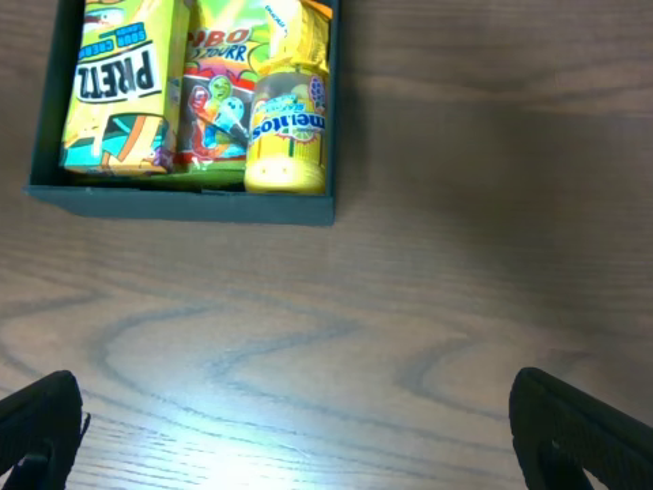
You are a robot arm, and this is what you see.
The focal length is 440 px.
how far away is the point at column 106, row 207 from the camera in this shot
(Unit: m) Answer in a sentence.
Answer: Looking through the camera, the point at column 106, row 207 is about 0.305 m away.
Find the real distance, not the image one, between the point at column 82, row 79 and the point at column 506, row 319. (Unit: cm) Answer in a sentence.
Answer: The point at column 506, row 319 lies at a distance from the point at column 82, row 79 of about 34.5 cm.
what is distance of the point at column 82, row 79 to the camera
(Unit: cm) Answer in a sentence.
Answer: Relative to the camera, the point at column 82, row 79 sits at a depth of 29.2 cm.
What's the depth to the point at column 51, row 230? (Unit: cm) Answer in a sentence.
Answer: Measured from the camera, the point at column 51, row 230 is 34.1 cm away.
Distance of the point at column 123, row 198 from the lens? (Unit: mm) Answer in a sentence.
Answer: Along the camera's viewing axis, the point at column 123, row 198 is 277 mm out.
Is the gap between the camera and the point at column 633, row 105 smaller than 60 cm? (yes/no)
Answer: Yes.
